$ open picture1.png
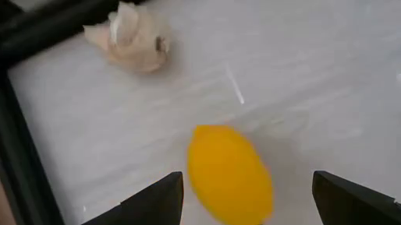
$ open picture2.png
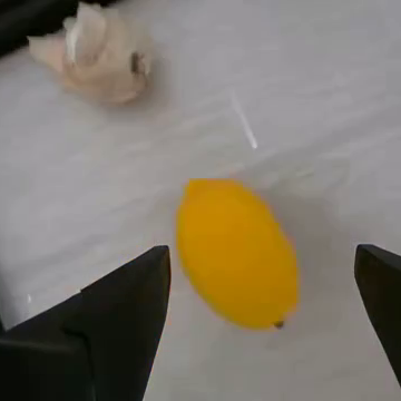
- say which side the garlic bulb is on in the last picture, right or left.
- left
